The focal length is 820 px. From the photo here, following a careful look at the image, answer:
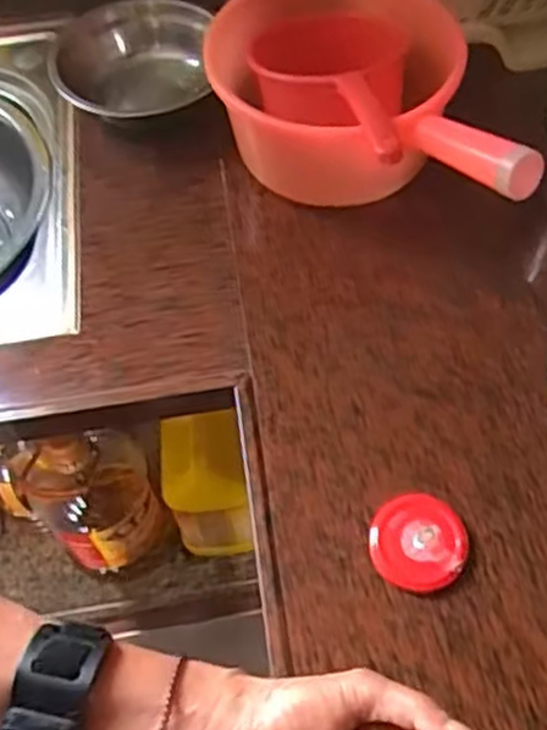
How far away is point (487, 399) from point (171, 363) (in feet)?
0.803

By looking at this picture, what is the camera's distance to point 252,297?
0.673m

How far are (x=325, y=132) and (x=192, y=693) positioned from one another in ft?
1.366

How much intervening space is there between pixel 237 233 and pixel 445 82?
8.35 inches

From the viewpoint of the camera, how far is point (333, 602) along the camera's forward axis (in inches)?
21.28

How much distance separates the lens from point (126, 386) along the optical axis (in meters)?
0.637

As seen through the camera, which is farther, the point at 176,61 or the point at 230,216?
the point at 176,61

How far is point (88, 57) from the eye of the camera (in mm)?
850

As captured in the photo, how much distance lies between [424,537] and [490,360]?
15.5 cm

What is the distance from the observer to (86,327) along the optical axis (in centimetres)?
66.8

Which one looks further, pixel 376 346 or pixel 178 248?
pixel 178 248

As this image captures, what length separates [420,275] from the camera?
0.662 meters

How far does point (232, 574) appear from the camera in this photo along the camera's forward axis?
1.308m

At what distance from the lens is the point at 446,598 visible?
533 millimetres

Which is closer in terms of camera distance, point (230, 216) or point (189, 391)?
point (189, 391)

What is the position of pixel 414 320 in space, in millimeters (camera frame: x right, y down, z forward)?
(112, -36, 642)

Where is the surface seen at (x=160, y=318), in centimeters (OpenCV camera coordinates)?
(-9.1, -3.9, 67.1)

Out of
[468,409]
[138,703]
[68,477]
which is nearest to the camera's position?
[138,703]

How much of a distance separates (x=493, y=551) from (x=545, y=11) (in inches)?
21.05

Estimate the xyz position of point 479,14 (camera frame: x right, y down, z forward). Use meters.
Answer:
(0.196, -0.334, 0.762)

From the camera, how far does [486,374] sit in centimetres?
61.6

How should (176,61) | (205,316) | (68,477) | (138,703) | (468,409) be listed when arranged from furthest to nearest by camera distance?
(68,477) > (176,61) > (205,316) > (468,409) > (138,703)

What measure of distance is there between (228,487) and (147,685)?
28.53 inches
